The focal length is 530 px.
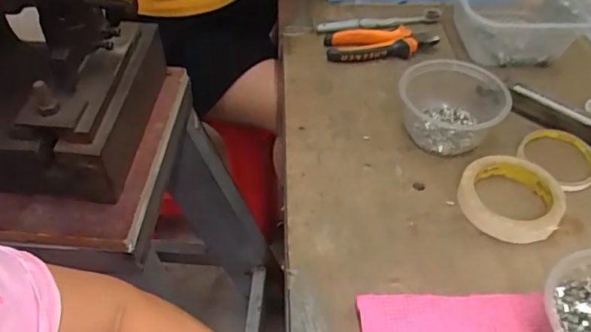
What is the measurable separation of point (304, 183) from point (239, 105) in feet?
1.217

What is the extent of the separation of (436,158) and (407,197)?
0.220 feet

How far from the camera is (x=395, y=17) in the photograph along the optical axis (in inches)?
29.66

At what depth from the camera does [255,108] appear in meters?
0.881

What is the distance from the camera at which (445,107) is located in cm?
61.7

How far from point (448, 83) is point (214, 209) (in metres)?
0.479

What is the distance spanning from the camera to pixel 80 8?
0.515 m

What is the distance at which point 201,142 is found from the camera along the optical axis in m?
0.822

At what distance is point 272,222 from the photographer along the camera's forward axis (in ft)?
4.564

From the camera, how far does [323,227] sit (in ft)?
1.670

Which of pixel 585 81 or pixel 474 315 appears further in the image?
pixel 585 81

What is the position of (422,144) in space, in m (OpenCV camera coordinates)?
(0.140, -0.024, 0.585)

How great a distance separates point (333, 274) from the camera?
0.480m

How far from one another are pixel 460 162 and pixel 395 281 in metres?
0.170

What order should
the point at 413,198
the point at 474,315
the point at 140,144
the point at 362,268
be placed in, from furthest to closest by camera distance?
the point at 140,144 > the point at 413,198 > the point at 362,268 > the point at 474,315

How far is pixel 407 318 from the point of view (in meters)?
0.434

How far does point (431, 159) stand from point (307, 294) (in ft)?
0.706

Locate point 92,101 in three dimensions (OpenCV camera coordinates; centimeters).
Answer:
(-21.7, -7.0, 56.5)

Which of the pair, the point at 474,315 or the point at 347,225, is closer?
the point at 474,315

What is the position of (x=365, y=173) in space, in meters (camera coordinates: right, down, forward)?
(0.074, 0.008, 0.564)

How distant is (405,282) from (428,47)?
1.175 ft

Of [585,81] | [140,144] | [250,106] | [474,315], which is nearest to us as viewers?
[474,315]

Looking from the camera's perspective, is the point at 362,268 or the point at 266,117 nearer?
the point at 362,268
